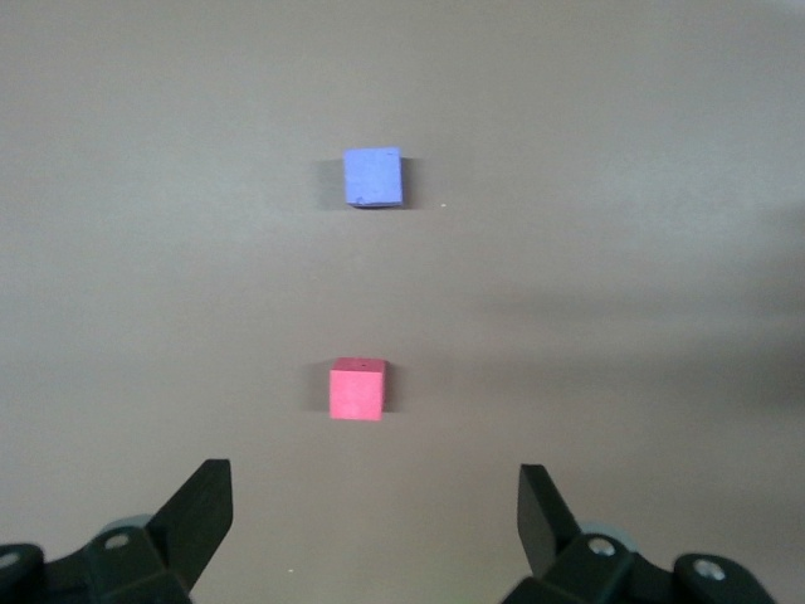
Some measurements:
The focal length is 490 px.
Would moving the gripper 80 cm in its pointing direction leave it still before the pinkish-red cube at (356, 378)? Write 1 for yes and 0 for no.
0
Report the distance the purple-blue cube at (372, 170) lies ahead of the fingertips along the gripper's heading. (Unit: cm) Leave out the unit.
38.9
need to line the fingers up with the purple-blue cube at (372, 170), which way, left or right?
left
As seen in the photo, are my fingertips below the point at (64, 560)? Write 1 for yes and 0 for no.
0
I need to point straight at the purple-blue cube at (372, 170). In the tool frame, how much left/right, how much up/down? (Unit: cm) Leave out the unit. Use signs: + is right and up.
(-2.7, 17.9)
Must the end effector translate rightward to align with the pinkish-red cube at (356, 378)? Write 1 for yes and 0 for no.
0
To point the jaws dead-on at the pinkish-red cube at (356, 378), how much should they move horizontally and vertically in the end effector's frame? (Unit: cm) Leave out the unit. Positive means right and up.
(-4.8, -5.5)
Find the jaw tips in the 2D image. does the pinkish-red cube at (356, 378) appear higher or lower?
higher
